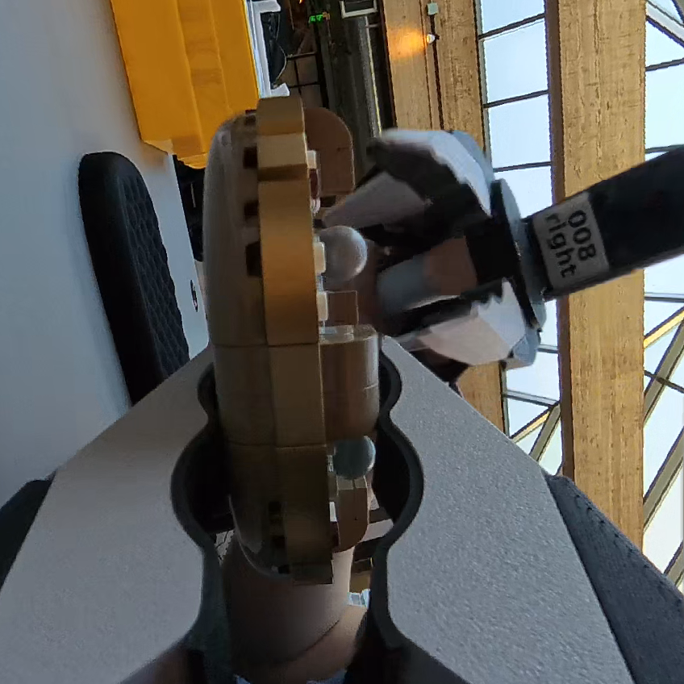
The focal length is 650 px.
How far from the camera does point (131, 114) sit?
52.7cm

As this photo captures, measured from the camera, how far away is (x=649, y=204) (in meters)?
0.30

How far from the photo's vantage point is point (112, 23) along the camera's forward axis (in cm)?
51.9

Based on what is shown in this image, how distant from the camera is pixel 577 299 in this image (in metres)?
4.91

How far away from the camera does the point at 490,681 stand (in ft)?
0.21

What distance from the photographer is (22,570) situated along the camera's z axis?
0.247 feet

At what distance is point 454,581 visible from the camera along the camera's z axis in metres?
0.08

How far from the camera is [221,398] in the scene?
102mm

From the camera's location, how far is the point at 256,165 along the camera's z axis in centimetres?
10.4
